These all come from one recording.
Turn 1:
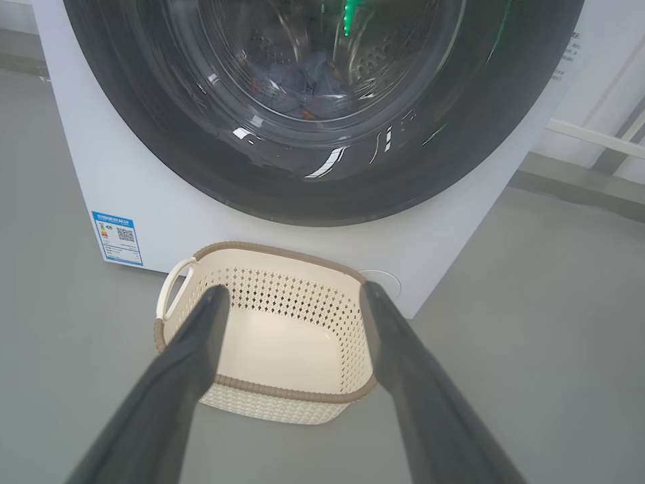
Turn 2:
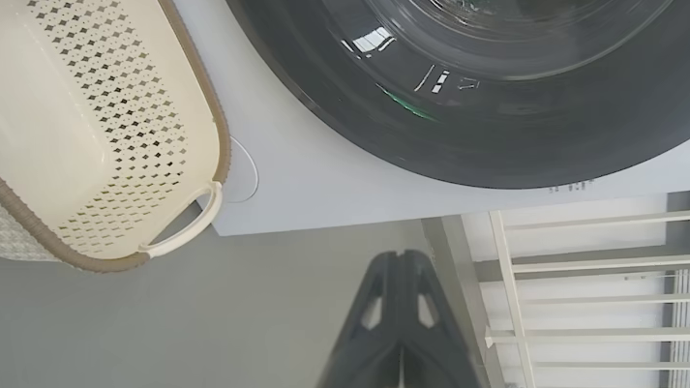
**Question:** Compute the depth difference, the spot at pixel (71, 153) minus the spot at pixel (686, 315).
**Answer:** -39.2 inches

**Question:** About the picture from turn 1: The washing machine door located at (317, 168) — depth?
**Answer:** 15.7 inches

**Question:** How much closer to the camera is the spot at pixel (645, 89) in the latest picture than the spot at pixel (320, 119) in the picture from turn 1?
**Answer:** 2.9 inches

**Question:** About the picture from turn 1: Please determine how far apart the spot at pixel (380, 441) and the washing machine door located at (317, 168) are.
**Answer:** 15.1 inches

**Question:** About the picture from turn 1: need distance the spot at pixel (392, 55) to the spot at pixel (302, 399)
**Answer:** 15.3 inches

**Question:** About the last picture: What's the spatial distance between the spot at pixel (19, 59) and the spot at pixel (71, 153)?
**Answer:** 3.8 inches

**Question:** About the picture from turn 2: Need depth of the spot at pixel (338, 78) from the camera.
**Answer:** 16.1 inches

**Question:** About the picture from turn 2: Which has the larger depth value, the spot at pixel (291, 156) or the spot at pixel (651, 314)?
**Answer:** the spot at pixel (651, 314)

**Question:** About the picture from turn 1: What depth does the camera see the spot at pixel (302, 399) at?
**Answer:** 13.7 inches

